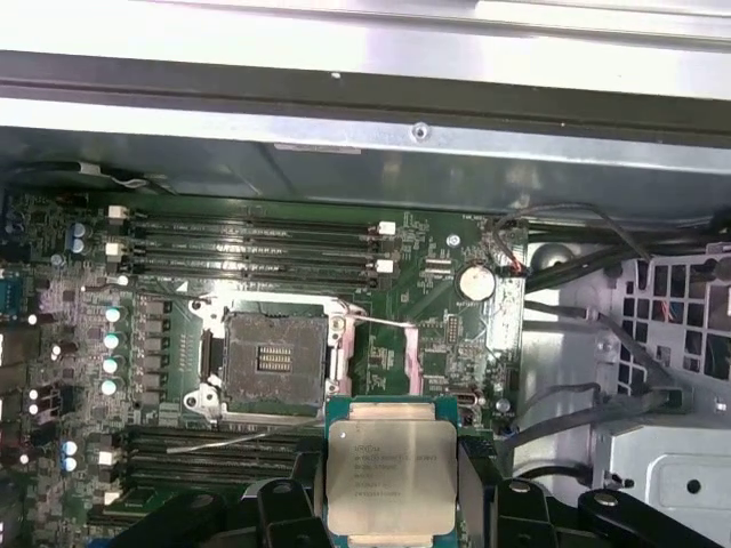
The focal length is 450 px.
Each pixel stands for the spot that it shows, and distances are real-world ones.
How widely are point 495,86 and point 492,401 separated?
19.9 cm

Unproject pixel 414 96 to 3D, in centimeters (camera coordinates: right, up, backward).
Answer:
(1.2, 4.6, -11.4)

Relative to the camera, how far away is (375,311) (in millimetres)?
265

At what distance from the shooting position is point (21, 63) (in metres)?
0.11

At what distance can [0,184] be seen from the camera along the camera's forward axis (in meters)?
0.21

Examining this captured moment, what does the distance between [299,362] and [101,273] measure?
128mm

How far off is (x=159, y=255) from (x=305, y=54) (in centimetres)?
15.6

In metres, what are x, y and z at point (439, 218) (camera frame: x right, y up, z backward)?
(0.043, 0.036, -0.265)

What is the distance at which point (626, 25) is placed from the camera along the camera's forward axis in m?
0.28

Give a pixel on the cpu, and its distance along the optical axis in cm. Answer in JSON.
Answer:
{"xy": [391, 473], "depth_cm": 14.5}

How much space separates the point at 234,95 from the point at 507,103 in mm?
69

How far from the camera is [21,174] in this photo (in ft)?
0.68

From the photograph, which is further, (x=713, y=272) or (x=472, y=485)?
(x=713, y=272)

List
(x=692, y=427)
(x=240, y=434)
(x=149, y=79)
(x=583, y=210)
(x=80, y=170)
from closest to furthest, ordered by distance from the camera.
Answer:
1. (x=149, y=79)
2. (x=692, y=427)
3. (x=80, y=170)
4. (x=583, y=210)
5. (x=240, y=434)

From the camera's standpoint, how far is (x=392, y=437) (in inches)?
5.70

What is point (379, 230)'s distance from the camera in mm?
248

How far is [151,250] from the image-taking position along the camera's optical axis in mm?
259

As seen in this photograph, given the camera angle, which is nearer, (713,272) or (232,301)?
(713,272)
